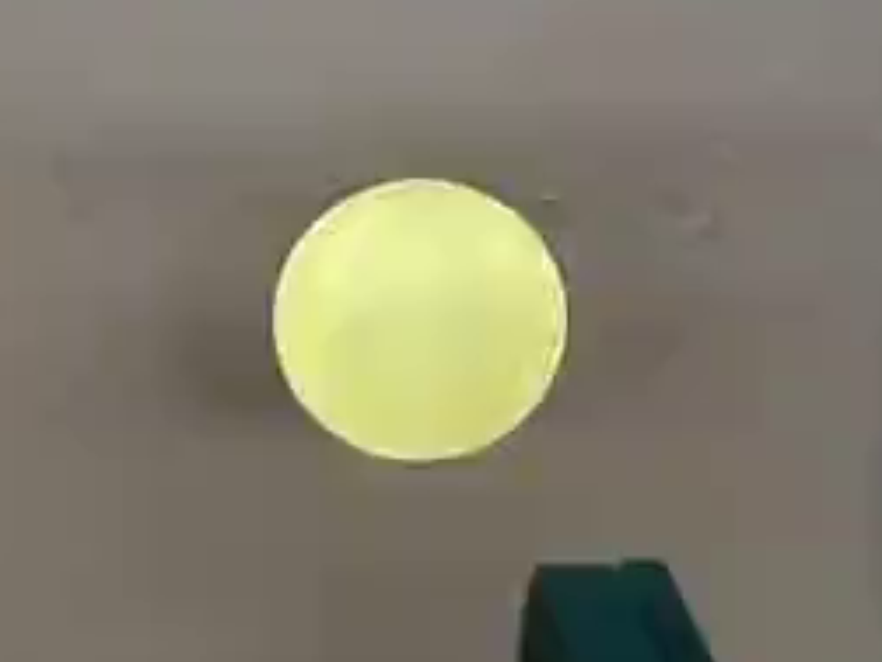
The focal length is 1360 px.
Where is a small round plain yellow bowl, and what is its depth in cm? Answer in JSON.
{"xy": [425, 299], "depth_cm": 54.9}
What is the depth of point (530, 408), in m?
0.56
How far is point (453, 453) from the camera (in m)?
0.56
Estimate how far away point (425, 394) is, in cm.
55.6
